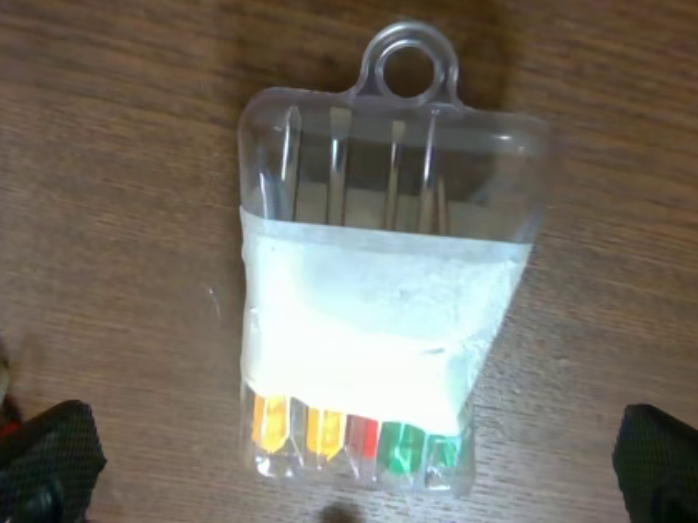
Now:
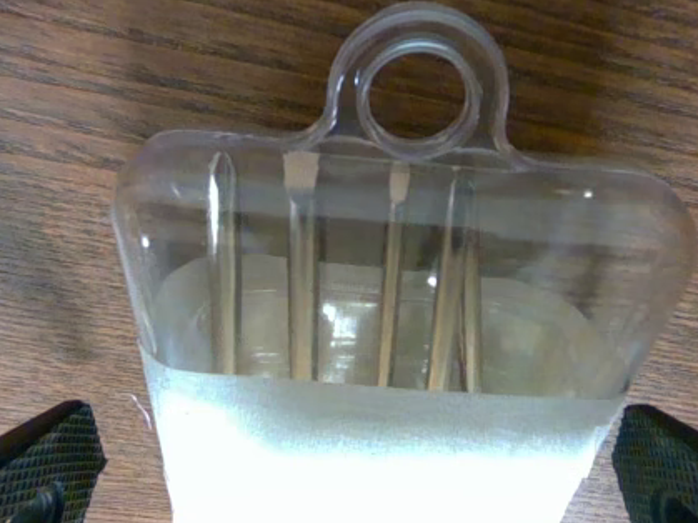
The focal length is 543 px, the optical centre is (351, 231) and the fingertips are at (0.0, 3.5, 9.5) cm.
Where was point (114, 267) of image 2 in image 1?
[209, 191]
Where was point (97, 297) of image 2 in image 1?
[195, 213]
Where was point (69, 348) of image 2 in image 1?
[170, 252]
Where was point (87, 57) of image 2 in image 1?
[211, 53]
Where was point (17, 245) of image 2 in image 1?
[148, 174]
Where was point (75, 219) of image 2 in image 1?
[189, 157]
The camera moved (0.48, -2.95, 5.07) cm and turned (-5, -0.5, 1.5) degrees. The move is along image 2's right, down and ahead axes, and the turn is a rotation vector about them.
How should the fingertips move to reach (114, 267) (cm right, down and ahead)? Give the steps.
Same point in image 1: (209, 191)
Lens distortion: small
With the camera's turn undone = (209, 191) rotated by (5, 0.5, -1.5) degrees = (211, 147)
Parallax in y = 147 - 267 = -120 px
Pixels from centre = 147 - 231 = -84 px
Depth = (focal length * move down - pixels from centre * move ahead) / parallax = (543 * (-2.95) - (-84) * 5.07) / (-120) = (-1601.85 - (-425.88)) / (-120) = -1175.97 / (-120) = 9.8 cm
Right of the camera = (x - centre x) * depth / focal length = (114 - 351) * 9.8 / 543 = -4.3 cm
Down from the camera = (y - centre y) * depth / focal length = (267 - 231) * 9.8 / 543 = 0.6 cm
Offset = (right, down, depth) - fingertips = (-4.3, 0.6, 9.8) - (0.0, 3.5, 9.5) = (-4.3, -2.9, 0.3) cm
Would closing now pinch that exact spot? no
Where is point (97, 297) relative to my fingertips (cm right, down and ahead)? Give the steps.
Same point in image 1: (195, 213)
Lens distortion: small
With the camera's turn undone = (195, 213) rotated by (5, 0.5, -1.5) degrees = (198, 169)
Parallax in y = 169 - 297 = -128 px
Pixels from centre = 169 - 231 = -62 px
Depth = (focal length * move down - pixels from centre * move ahead) / parallax = (543 * (-2.95) - (-62) * 5.07) / (-128) = (-1601.85 - (-314.34)) / (-128) = -1287.51 / (-128) = 10.1 cm
Right of the camera = (x - centre x) * depth / focal length = (97 - 351) * 10.1 / 543 = -4.7 cm
Down from the camera = (y - centre y) * depth / focal length = (297 - 231) * 10.1 / 543 = 1.2 cm
Offset = (right, down, depth) - fingertips = (-4.7, 1.2, 10.1) - (0.0, 3.5, 9.5) = (-4.7, -2.3, 0.6) cm
Would closing now pinch that exact spot? maybe
